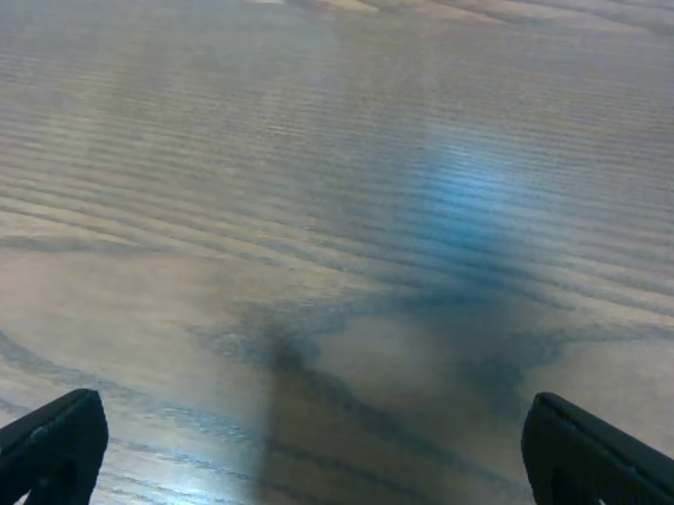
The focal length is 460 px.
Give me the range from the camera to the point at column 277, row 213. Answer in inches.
Maybe 8.9 in.

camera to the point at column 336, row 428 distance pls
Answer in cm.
I'd say 18.6 cm.

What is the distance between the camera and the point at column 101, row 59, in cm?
Close to 27.1 cm.

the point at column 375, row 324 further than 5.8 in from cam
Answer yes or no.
Yes.

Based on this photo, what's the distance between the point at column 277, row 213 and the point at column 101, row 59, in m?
Best guess: 0.158 m.

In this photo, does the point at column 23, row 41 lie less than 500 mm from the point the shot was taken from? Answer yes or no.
Yes.

